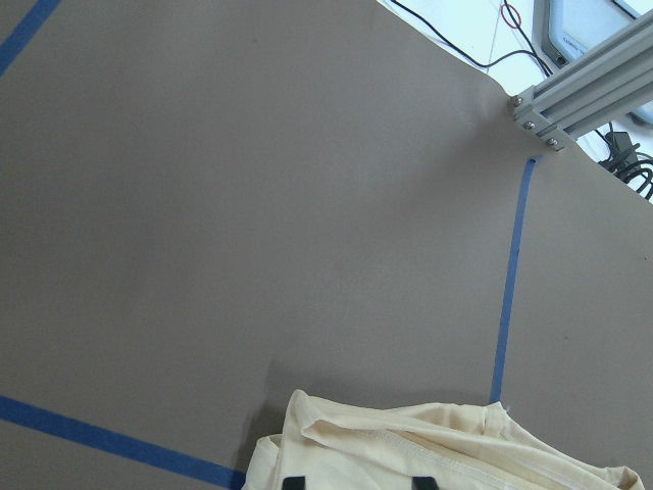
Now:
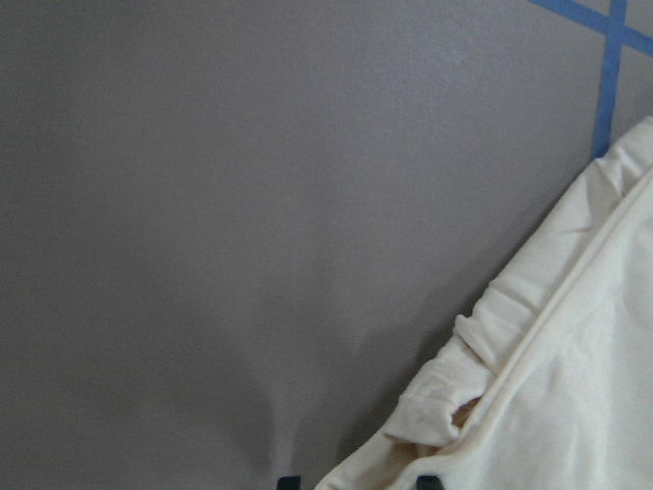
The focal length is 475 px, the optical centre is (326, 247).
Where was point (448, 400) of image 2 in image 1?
out of view
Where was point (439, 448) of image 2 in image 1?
out of view
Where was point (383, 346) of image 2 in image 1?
out of view
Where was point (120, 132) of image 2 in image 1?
out of view
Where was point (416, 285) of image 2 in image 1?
out of view
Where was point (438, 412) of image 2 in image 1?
out of view
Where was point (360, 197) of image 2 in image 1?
out of view
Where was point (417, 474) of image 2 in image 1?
out of view
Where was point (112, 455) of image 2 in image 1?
out of view
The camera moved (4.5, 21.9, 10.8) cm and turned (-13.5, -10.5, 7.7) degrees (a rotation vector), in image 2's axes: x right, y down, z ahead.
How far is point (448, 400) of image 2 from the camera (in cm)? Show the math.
In image 1: out of view, so can't triangulate
Depth ≈ 15.6 cm
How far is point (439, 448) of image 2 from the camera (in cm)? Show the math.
In image 1: out of view, so can't triangulate
Depth ≈ 15.7 cm
